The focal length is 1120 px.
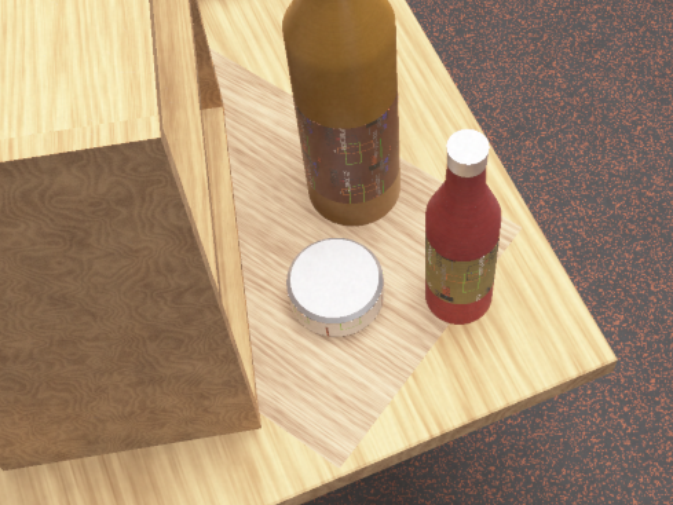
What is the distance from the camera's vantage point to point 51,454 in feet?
3.052

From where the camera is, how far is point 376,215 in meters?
1.032

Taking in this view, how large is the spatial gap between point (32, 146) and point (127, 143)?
49 millimetres

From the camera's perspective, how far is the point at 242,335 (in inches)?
38.45

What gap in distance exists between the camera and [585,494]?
1525 mm

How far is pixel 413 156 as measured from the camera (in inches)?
42.29

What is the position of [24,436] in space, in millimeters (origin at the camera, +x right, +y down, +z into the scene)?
(-246, 145, 890)

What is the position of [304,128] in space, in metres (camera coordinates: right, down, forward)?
(-0.026, -0.103, 0.933)

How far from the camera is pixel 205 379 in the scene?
846 mm

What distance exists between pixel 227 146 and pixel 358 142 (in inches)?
8.15

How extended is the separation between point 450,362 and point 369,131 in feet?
0.700

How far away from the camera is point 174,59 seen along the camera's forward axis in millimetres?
868

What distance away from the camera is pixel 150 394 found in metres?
0.855
